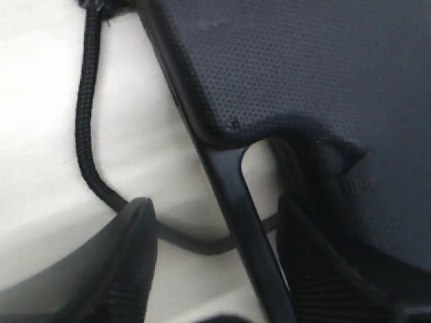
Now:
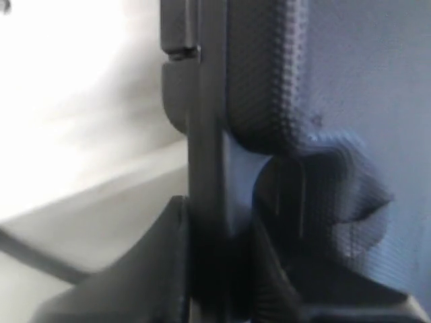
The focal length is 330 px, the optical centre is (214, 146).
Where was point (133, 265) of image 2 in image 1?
on the gripper
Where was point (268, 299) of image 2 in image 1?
on the gripper
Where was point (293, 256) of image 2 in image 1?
on the gripper
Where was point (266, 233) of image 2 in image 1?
on the gripper
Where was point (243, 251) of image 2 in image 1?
moved
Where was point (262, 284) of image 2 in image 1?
on the gripper
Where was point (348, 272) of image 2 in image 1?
on the gripper
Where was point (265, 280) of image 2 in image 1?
on the gripper
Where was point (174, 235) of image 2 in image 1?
on the gripper
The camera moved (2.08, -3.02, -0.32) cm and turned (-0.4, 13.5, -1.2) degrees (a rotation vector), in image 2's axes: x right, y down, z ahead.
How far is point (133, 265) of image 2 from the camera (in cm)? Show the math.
Match in image 1: it moves with the camera, so can't triangulate
Estimated depth ≈ 7.3 cm
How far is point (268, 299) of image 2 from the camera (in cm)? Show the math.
Match in image 1: it moves with the camera, so can't triangulate
Estimated depth ≈ 7.7 cm
